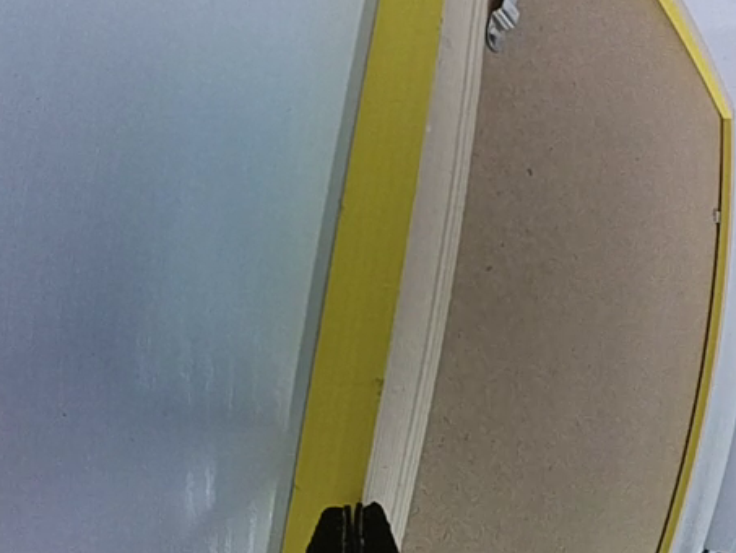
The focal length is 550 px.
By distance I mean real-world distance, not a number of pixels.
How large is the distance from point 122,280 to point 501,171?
0.101 m

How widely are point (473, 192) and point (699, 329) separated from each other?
274mm

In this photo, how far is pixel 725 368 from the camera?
47.5 centimetres

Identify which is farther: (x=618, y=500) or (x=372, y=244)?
(x=618, y=500)

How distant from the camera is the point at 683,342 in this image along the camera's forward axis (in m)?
0.294

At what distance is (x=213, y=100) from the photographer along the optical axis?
91 mm

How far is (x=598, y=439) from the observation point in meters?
0.213

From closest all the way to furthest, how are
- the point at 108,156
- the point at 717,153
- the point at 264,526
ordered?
the point at 108,156
the point at 264,526
the point at 717,153

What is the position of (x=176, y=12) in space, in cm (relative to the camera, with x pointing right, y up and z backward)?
(-3.3, 4.5, -8.4)

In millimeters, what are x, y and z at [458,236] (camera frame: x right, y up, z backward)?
(22, 10, -133)

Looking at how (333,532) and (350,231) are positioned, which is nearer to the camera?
(333,532)

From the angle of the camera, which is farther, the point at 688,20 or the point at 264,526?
the point at 688,20

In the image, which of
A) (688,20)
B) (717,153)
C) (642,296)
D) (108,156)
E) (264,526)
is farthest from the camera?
(717,153)

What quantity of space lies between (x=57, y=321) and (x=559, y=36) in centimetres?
16.6

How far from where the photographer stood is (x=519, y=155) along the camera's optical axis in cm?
14.9

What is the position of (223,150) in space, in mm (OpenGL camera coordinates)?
(-25, 22, -93)

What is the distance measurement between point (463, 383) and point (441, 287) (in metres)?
0.032

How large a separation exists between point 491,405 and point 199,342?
90 mm

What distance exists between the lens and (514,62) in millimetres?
145

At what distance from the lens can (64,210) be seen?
0.075m

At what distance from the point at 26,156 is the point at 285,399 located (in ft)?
0.215

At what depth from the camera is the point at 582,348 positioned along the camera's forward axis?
0.190 m

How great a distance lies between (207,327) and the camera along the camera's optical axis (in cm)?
9.4
